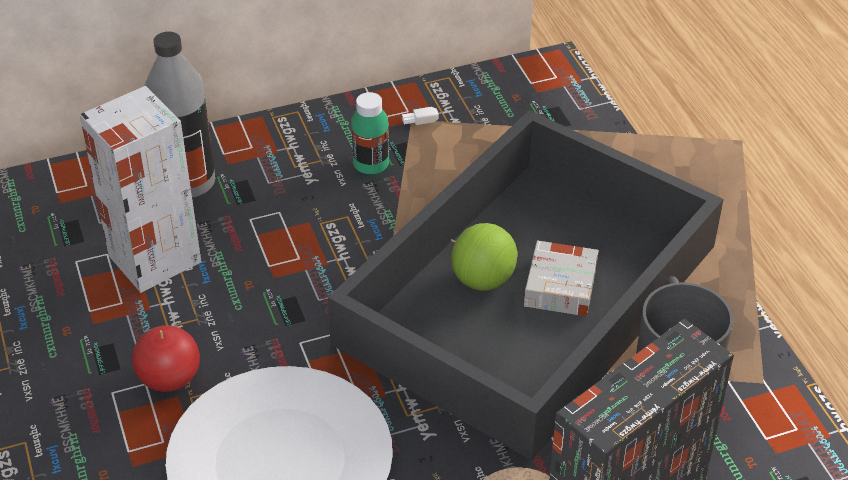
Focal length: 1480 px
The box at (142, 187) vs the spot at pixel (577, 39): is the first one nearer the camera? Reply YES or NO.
YES.
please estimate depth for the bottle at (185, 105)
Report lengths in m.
Approximately 1.67 metres.
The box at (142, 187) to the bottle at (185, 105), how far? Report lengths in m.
Approximately 0.15 metres.
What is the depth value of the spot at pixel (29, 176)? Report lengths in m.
Approximately 1.79 metres.
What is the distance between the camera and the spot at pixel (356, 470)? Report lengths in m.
Approximately 1.47 metres.
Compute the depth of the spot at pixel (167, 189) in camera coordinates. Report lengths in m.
Approximately 1.59 metres.
